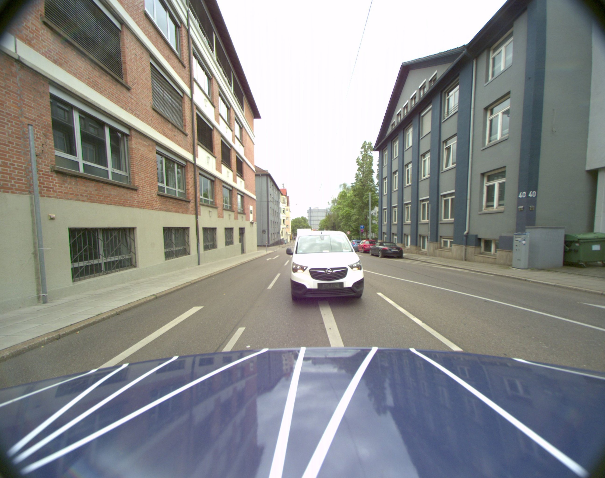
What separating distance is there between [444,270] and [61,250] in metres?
14.9

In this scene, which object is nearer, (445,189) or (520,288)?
(520,288)

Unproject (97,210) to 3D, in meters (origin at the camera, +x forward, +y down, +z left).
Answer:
(6.68, -0.97, 6.47)

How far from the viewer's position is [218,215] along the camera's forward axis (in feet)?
53.3

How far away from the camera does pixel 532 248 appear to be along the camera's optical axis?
964 centimetres

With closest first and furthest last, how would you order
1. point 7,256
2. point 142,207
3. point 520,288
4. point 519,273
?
1. point 7,256
2. point 520,288
3. point 142,207
4. point 519,273

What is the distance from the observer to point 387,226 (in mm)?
26322

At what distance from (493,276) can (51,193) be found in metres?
15.5

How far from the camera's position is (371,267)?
1186 centimetres

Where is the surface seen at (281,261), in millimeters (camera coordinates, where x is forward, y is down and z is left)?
(16625, 1541, 1707)

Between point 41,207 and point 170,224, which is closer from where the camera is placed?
point 41,207

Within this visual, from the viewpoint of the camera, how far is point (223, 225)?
17126mm

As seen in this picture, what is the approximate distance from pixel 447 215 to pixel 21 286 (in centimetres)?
2144

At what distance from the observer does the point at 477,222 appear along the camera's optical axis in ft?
42.2

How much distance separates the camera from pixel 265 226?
40266mm

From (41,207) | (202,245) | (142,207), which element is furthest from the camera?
(202,245)

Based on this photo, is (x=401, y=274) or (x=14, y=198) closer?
(x=14, y=198)

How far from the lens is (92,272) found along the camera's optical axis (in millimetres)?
6681

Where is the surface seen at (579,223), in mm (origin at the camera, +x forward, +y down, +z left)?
(9989, -864, -12961)

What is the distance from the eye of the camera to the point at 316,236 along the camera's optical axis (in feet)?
21.3

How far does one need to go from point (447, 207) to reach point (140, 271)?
19.8 meters

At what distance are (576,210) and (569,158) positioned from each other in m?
2.42

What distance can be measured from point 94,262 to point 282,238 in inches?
2150
